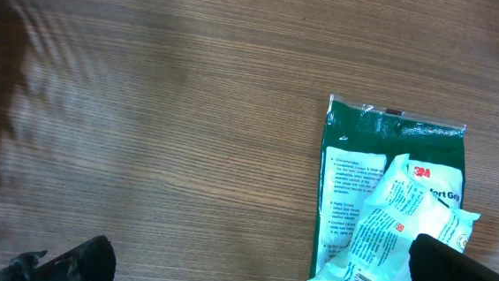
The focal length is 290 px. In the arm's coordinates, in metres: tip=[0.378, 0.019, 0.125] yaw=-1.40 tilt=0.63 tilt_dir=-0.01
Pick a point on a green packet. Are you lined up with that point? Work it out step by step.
Green packet: at (372, 132)
Going straight down, the gripper lands at: (240, 220)
Error right in the picture ≈ 0.111 m
Error up in the picture ≈ 0.073 m
Picture right, in the arm's axes = (cos(yaw), sin(yaw)) = (cos(-1.40), sin(-1.40)) = (0.170, -0.985)
Picture up, in the arm's axes = (-sin(yaw), cos(yaw)) = (0.985, 0.170)
Move = error right × picture right + error up × picture up = 0.111 × (0.170, -0.985) + 0.073 × (0.985, 0.170) = (0.091, -0.097) m
Target = tip + move = (0.378, 0.019) + (0.091, -0.097) = (0.469, -0.078) m
Length of the move = √(0.091² + (-0.097)²) = 0.133 m
Lined up (within 0.02 m)? 0.133 ≥ 0.02, so no
